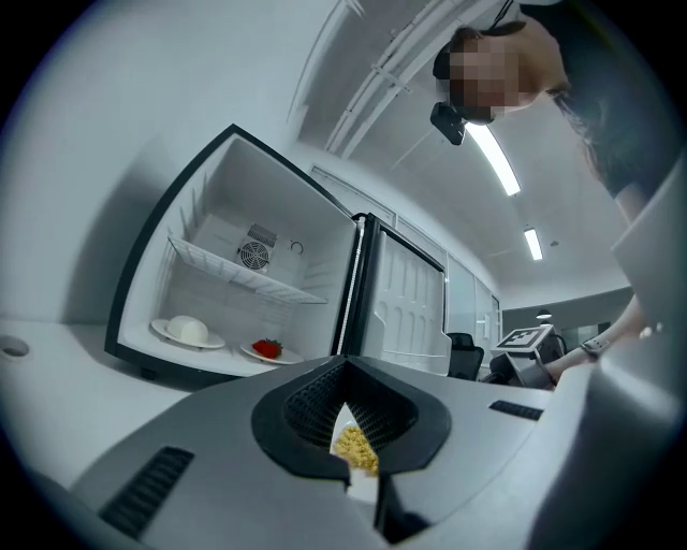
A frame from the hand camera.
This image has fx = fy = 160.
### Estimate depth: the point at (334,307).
0.383 m.

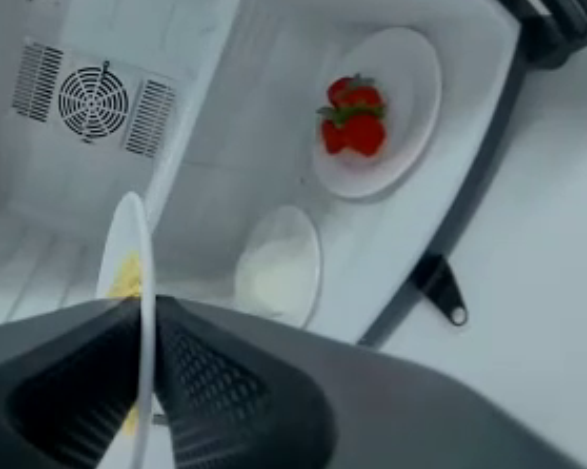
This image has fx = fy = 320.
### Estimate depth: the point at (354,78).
0.273 m.

